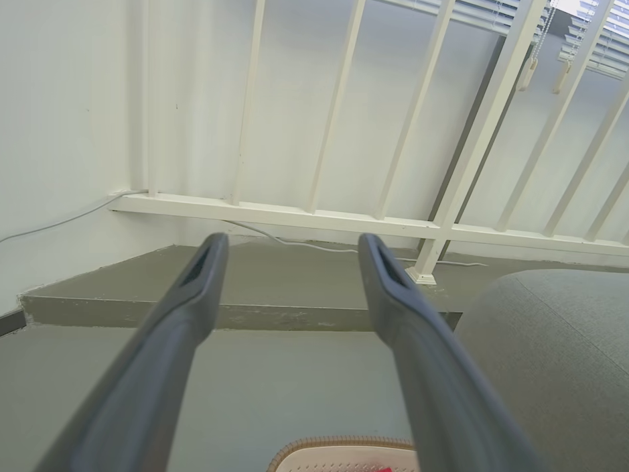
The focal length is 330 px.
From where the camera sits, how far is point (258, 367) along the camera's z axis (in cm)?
67.9

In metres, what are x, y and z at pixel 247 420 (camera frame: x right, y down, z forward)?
(-0.119, 0.327, 0.576)

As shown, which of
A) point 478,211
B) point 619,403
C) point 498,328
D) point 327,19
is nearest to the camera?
point 619,403

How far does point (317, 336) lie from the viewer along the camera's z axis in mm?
796

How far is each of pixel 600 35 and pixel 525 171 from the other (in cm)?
35.3

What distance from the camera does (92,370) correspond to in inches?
22.61

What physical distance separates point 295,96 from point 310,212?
1.136 ft

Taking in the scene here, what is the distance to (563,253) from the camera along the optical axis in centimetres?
122.0

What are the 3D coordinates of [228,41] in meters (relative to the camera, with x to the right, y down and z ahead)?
(-0.207, -0.473, 0.759)

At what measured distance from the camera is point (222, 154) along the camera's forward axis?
0.90m

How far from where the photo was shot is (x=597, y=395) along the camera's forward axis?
0.45 meters

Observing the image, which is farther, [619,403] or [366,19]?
[366,19]

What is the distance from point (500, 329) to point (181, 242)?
778 mm

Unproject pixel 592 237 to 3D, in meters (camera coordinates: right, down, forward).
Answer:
(0.869, 0.003, 1.087)

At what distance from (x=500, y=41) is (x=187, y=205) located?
90.6 cm

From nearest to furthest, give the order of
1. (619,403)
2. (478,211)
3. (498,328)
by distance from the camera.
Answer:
1. (619,403)
2. (498,328)
3. (478,211)

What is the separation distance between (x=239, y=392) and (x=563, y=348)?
533 mm

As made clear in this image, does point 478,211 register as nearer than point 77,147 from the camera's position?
No

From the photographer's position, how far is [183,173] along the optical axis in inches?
32.07

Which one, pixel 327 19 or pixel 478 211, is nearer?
pixel 327 19

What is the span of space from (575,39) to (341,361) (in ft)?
3.15

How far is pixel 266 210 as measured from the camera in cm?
77.3

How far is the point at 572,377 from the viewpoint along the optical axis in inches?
18.88
